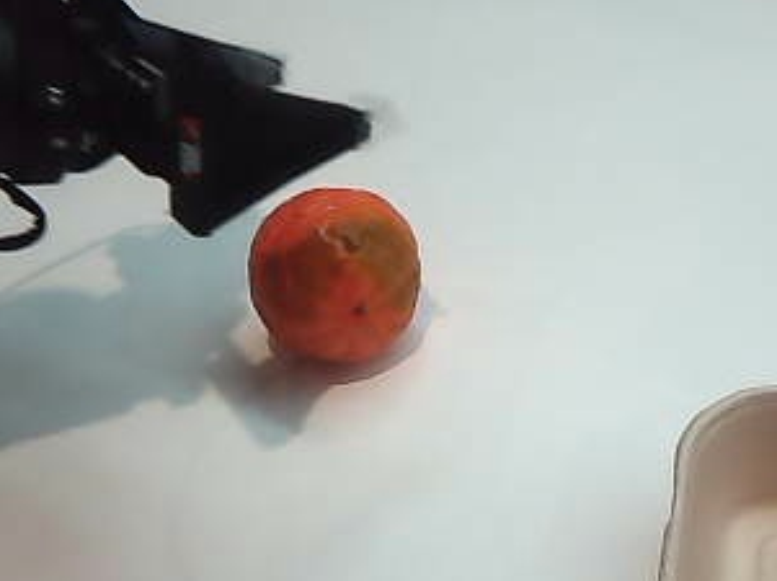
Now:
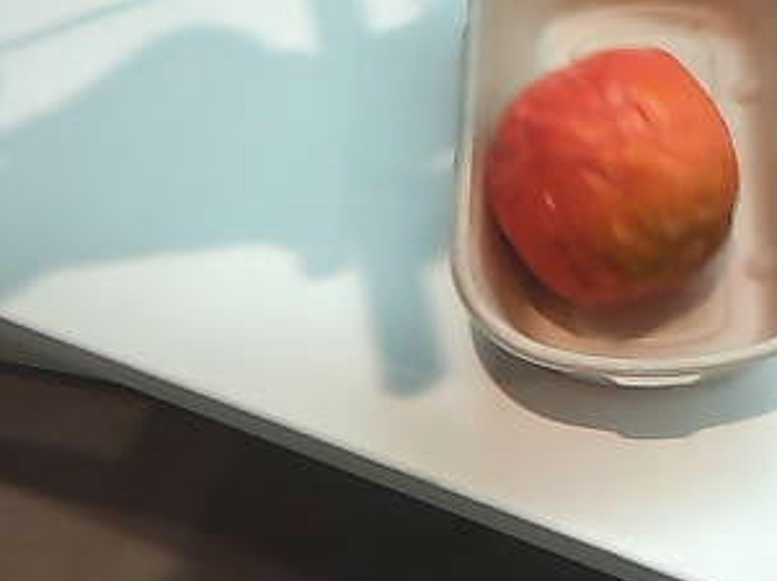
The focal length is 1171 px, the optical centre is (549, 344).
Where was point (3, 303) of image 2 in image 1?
out of view
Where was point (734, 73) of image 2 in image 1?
out of view
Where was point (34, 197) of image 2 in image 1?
out of view
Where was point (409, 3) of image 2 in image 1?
[605, 477]
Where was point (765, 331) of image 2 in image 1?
out of view
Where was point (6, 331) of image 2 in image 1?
out of view
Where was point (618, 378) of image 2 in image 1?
out of view
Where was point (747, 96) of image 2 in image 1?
out of view
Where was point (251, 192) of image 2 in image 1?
out of view
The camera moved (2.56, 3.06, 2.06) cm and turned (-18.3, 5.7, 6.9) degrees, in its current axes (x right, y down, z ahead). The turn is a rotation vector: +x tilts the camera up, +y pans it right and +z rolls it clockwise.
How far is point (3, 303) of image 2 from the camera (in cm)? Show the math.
In image 1: out of view, so can't triangulate
Depth ≈ 38.9 cm
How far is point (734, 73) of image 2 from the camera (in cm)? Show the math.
In image 1: out of view, so can't triangulate
Depth ≈ 41.2 cm
